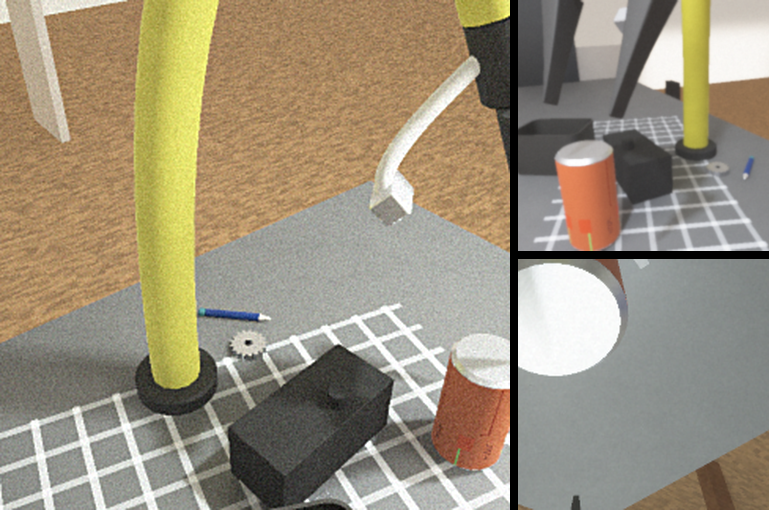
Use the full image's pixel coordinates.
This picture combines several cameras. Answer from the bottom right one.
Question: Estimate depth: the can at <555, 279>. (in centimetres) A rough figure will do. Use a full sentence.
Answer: The estimated depth of the can at <555, 279> from the camera is 14cm.

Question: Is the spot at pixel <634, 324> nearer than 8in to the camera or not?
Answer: No.

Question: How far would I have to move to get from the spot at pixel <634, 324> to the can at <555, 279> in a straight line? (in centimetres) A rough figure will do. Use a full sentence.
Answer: As the crow flies, the spot at pixel <634, 324> to the can at <555, 279> is 17cm.

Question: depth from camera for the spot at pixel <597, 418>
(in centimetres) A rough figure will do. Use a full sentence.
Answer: The spot at pixel <597, 418> sits 39cm from the camera.

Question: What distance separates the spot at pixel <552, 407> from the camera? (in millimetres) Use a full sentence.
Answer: Relative to the camera, the spot at pixel <552, 407> sits at a depth of 365mm.

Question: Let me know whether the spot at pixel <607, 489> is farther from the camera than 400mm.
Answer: Yes.

